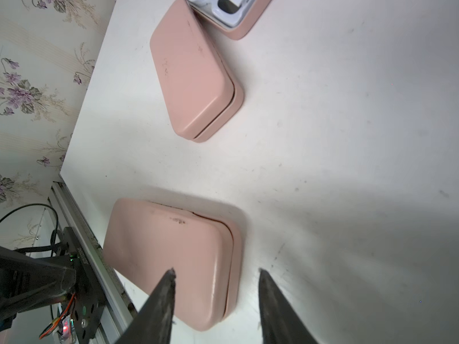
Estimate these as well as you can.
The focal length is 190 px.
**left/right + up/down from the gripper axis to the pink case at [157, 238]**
left: 4.8 centimeters / down: 3.9 centimeters

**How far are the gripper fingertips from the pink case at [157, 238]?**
9.1 centimeters

